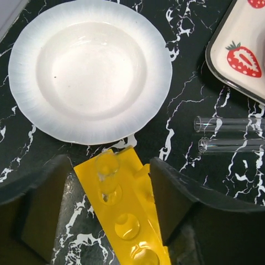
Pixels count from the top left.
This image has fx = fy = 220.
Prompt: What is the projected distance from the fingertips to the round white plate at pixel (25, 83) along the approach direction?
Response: 0.140 metres

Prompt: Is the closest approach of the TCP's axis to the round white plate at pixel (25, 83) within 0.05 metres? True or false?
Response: false

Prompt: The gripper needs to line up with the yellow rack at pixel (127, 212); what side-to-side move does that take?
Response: right 0.016 metres

